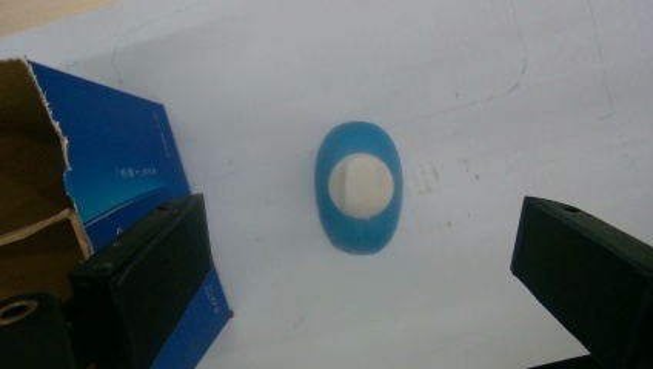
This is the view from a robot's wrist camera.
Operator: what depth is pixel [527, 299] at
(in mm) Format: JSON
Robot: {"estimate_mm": 344}
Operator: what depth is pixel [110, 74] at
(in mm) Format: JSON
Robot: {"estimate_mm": 346}
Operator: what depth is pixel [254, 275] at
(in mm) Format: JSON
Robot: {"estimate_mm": 356}
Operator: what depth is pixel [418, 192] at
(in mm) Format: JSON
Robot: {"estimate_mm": 343}
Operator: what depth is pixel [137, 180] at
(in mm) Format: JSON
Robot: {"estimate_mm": 262}
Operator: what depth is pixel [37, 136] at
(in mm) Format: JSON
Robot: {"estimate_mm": 288}
